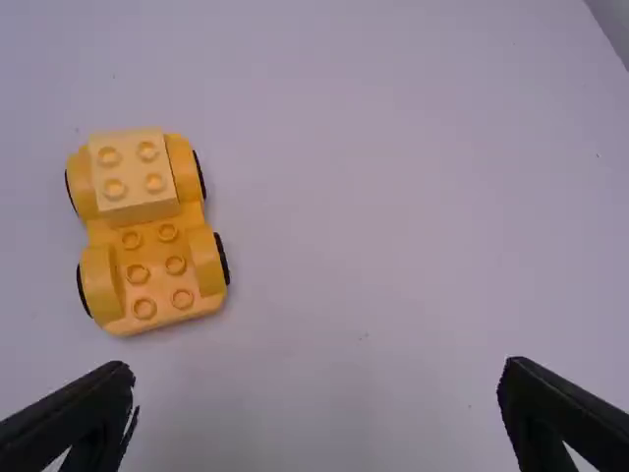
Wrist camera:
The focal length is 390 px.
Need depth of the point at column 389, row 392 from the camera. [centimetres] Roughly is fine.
19 centimeters
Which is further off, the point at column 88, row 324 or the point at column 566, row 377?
the point at column 566, row 377
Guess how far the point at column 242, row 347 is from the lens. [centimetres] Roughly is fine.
19 centimeters
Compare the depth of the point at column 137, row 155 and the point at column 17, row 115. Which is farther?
the point at column 17, row 115
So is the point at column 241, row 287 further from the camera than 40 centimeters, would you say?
nope
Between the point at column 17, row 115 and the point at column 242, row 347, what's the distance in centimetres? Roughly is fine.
17 centimeters
